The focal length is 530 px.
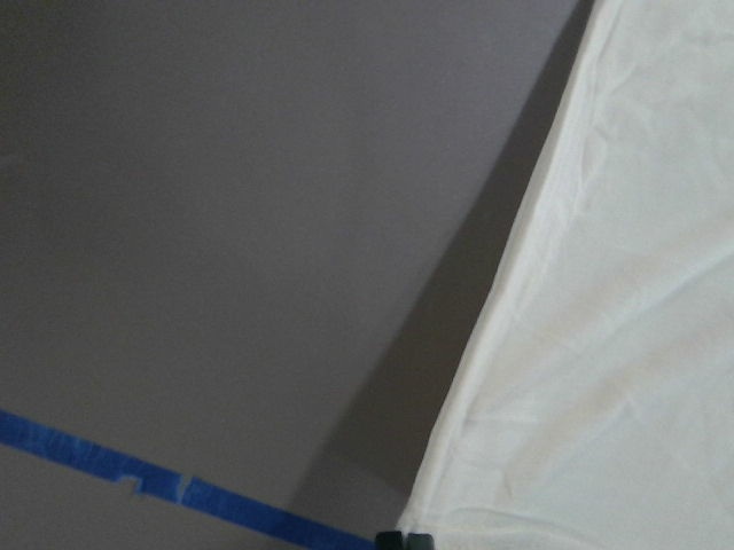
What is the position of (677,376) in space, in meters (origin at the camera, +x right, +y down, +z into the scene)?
(0.127, 0.040, 0.219)

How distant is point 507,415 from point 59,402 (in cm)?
15.6

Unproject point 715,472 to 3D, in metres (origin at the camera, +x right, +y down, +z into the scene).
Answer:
(0.148, 0.083, 0.225)

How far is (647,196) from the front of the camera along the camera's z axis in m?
0.213

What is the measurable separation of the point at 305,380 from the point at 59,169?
10.5 cm

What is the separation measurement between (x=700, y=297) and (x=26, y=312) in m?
0.250

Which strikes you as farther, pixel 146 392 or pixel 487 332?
pixel 487 332

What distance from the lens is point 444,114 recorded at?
19.4 cm

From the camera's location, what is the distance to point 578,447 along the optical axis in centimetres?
20.9

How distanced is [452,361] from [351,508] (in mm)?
65

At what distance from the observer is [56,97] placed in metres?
0.167

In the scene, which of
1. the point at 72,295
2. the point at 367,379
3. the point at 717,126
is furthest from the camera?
the point at 717,126

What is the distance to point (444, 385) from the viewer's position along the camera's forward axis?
19.8 centimetres

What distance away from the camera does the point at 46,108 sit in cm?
16.6

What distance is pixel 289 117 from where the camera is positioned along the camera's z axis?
0.182 m

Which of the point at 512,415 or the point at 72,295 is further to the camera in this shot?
the point at 512,415

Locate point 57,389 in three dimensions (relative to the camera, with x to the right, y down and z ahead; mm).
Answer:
(-99, 36, 170)

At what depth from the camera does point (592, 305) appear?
0.209m

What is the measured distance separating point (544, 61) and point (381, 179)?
0.256 ft

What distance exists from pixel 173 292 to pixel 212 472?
0.063 metres

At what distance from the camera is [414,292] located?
0.195 metres

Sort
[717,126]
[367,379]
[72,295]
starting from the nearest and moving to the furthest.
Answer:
[72,295] < [367,379] < [717,126]
